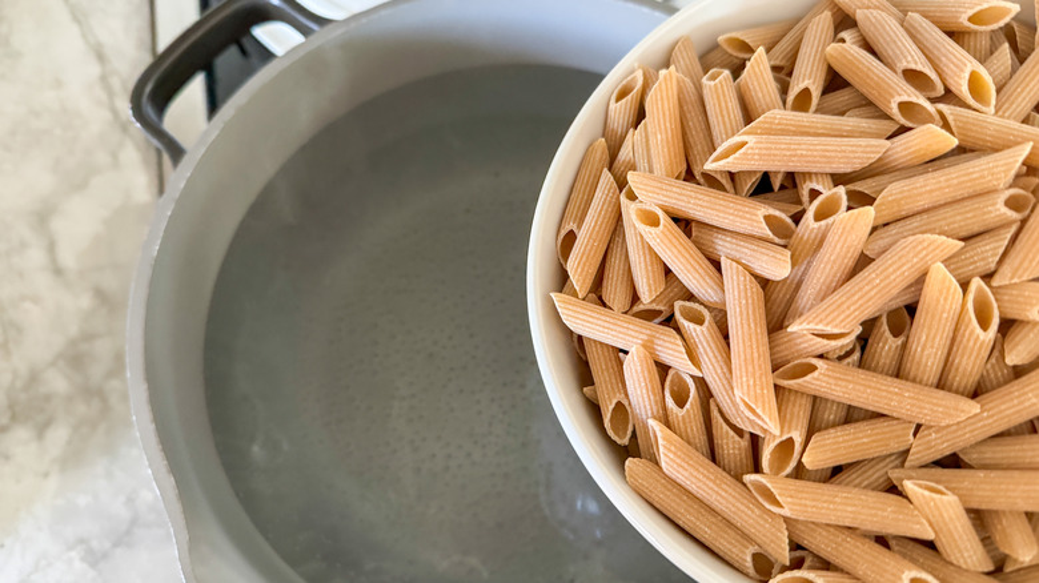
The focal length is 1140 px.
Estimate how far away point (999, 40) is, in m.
0.307
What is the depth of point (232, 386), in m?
0.363
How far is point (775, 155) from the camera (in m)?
0.283
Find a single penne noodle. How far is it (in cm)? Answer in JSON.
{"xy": [874, 393], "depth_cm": 27.2}
